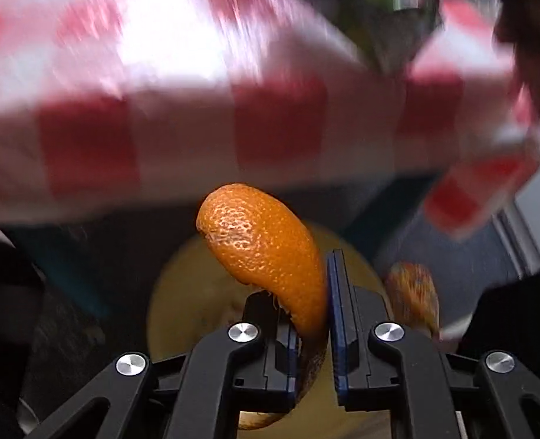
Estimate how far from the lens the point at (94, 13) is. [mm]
approximately 201 millimeters
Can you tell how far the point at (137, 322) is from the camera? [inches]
approximately 20.5 inches
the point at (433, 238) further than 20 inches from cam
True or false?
true
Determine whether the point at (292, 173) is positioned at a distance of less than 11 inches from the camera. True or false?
true
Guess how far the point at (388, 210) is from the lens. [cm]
approximately 45.4 centimeters
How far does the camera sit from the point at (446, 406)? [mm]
approximately 53 millimeters
